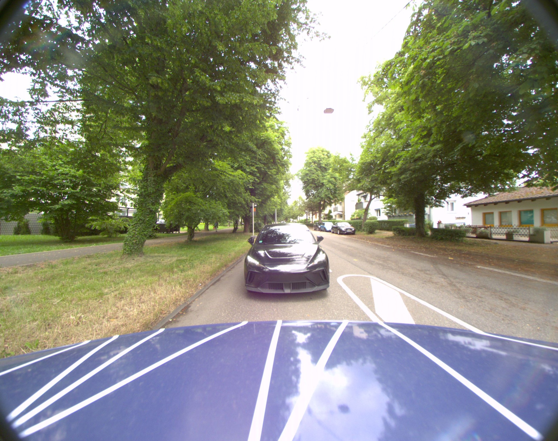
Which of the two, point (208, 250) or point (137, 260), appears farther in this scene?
point (208, 250)

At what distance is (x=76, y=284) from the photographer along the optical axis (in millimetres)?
4417

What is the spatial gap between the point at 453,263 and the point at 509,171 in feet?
25.5

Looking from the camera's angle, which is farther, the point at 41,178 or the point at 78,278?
the point at 41,178

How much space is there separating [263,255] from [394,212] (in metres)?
27.7

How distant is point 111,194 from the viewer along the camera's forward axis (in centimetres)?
1552

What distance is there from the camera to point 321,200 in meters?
43.2

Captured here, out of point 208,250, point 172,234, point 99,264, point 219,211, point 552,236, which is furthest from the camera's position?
point 172,234

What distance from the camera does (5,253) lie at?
28.9 feet

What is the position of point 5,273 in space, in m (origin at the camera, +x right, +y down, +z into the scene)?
(-7.71, 1.43, 5.49)

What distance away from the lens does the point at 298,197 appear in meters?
77.1

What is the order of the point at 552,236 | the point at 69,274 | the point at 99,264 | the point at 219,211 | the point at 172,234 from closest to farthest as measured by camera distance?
1. the point at 69,274
2. the point at 99,264
3. the point at 219,211
4. the point at 552,236
5. the point at 172,234

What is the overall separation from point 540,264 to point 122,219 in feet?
97.5

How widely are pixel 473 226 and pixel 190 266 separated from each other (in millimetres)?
22628

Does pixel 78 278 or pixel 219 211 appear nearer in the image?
pixel 78 278

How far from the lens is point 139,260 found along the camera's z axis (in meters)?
6.56

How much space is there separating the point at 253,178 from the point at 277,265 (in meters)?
13.3

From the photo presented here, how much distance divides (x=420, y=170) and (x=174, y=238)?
1845 cm

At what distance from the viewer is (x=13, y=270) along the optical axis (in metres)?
5.73

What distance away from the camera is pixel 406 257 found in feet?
27.7

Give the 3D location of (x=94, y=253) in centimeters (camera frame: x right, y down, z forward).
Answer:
(-850, 140, 898)

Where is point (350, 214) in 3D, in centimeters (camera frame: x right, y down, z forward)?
(1659, -199, 4628)

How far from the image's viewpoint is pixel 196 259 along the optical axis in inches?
305
